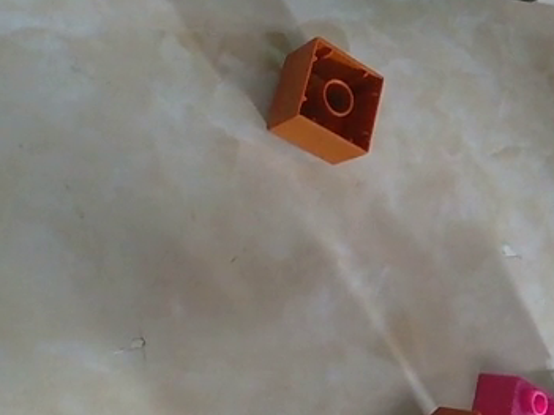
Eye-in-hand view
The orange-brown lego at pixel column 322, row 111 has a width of four centimetres.
